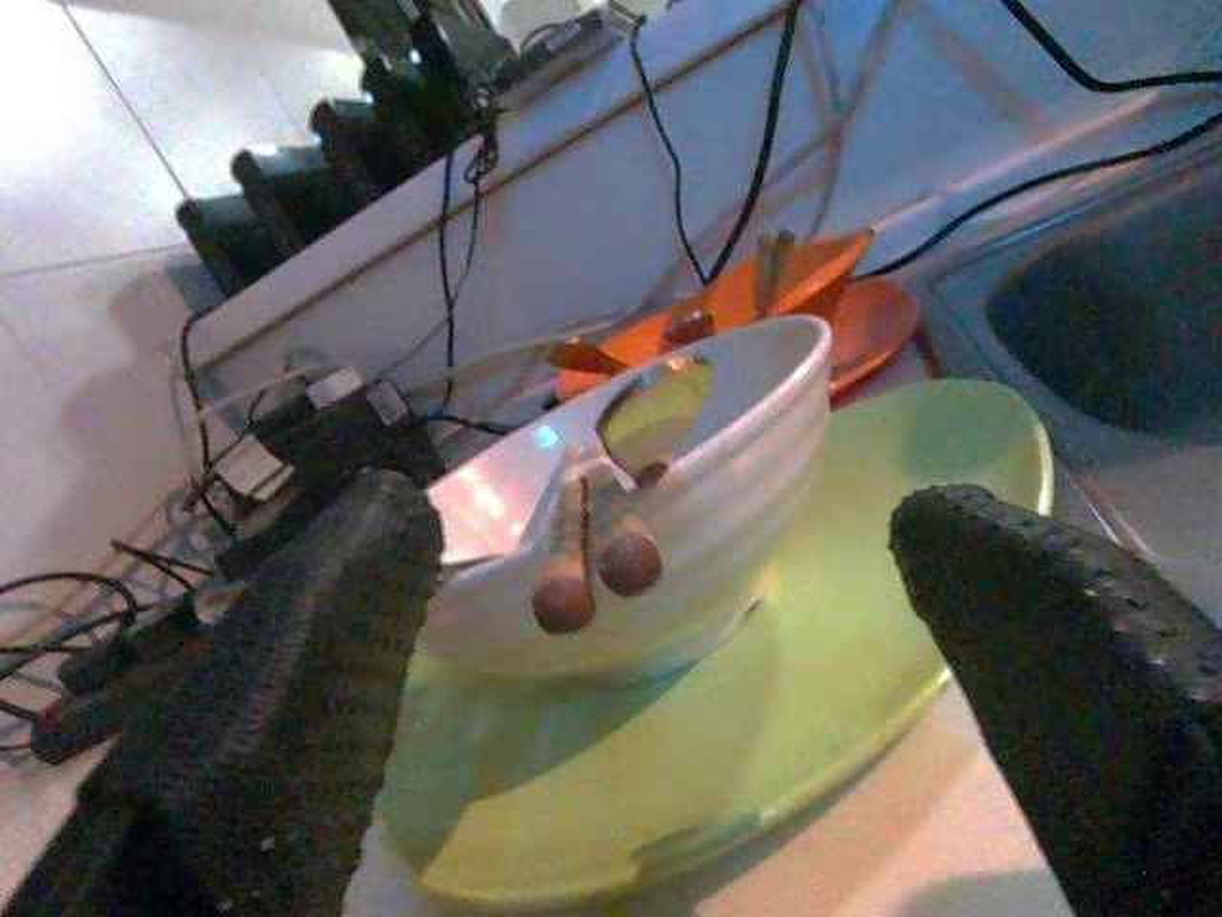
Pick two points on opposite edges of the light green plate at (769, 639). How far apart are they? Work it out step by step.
True size ≈ 18.0 cm
Edges: (401, 854), (1051, 475)
Apparent size = √((1051 − 401)² + (854 − 475)²) = 752 px
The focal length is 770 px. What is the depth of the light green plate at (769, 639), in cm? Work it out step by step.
Depth = focal length × true size ÷ apparent size = 770 × 18.0 ÷ 752 = 18.4 cm
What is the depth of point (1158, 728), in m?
0.06
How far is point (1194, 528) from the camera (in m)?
0.17
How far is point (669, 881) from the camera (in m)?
0.15
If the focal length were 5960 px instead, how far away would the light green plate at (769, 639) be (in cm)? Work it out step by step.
Depth = focal length × true size ÷ apparent size = 5960 × 18.0 ÷ 752 = 142.7 cm
